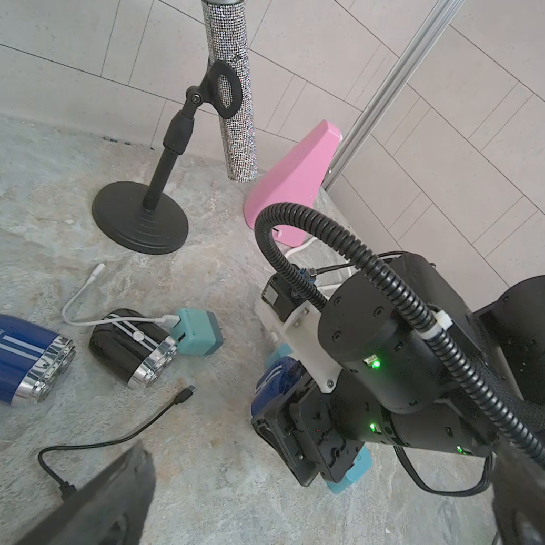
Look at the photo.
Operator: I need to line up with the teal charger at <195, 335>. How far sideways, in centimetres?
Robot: Best guess: 13 centimetres left.
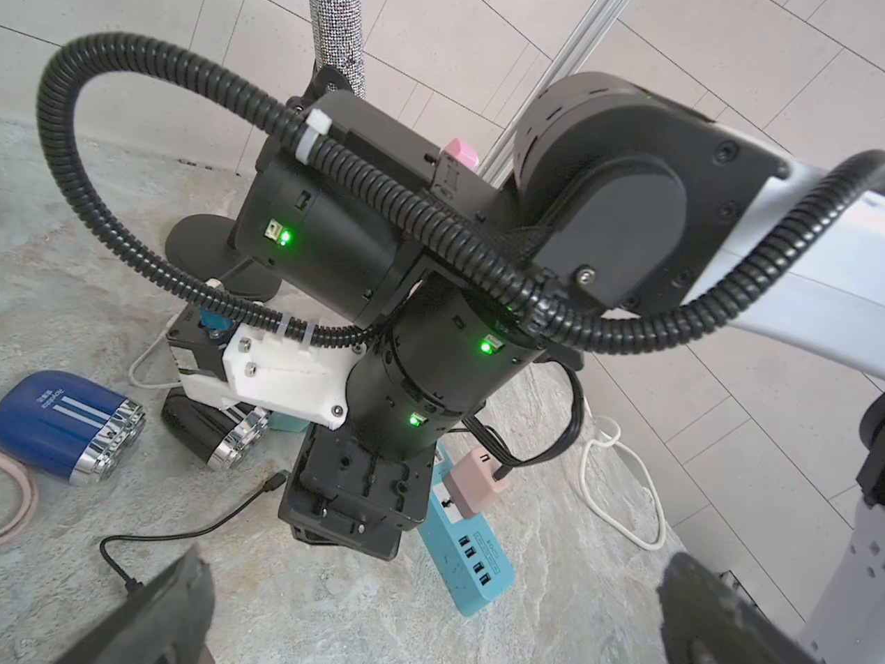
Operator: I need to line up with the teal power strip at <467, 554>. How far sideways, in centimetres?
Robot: Best guess: 3 centimetres right.
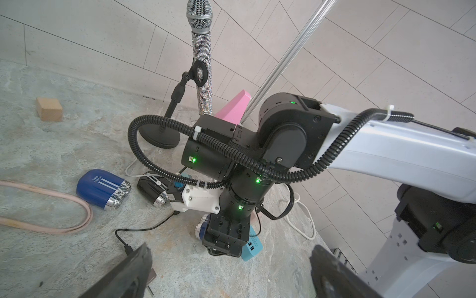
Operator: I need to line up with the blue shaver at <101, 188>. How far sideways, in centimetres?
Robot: Best guess: 22 centimetres left.
